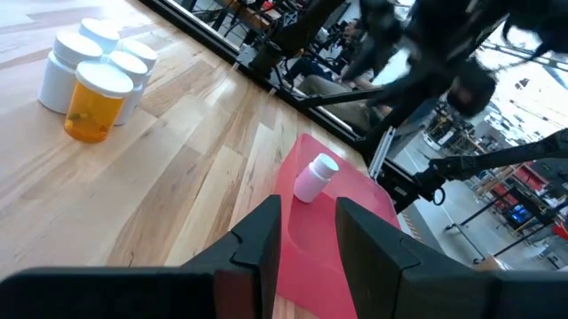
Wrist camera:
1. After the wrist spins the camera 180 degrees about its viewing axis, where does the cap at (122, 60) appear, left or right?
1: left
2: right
2
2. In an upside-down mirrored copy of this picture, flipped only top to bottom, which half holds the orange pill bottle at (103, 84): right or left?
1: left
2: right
1
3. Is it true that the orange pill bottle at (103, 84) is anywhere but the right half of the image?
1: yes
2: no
1
